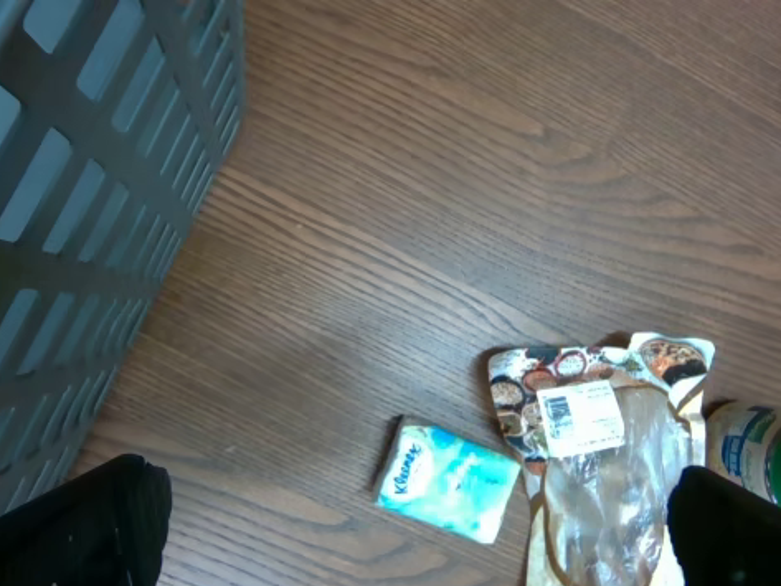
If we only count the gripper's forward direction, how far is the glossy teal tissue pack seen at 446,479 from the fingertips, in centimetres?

16.1

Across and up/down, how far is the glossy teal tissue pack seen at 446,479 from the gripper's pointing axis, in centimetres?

right 2.0, down 15.8

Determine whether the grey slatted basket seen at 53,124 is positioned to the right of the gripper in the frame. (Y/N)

N.

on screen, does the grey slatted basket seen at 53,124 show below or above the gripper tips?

Above.

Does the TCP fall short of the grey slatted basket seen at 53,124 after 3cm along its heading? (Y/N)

Y.

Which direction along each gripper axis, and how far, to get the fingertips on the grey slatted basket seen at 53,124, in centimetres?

left 8.0, up 5.5, forward 5.3

